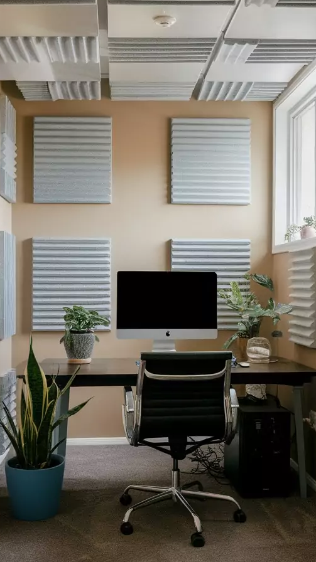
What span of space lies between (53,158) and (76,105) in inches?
18.8

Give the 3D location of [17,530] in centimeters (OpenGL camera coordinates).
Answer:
(-74, -132, -315)

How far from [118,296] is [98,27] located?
1.67 m

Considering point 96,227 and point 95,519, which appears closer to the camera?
point 95,519

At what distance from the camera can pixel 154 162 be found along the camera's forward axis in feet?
15.9

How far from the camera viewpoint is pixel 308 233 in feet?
13.3

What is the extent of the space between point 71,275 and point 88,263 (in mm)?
166

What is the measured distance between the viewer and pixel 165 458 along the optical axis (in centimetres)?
442

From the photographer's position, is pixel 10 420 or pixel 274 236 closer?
pixel 10 420

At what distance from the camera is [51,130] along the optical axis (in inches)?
187

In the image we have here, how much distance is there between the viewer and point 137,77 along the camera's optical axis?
412cm

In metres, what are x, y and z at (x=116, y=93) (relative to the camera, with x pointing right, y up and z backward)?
(-0.31, 1.41, -4.49)

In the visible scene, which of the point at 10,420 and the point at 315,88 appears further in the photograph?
the point at 315,88

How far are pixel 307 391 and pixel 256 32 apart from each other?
2.24 m

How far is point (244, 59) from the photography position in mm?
3814

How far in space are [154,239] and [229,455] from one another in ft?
5.99

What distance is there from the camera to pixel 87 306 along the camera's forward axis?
4.78 metres

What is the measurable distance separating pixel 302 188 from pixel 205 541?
8.90ft

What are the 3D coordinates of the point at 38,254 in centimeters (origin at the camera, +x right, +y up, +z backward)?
(-95, 21, -474)

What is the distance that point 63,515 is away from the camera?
11.0 feet

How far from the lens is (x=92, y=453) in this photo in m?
4.54
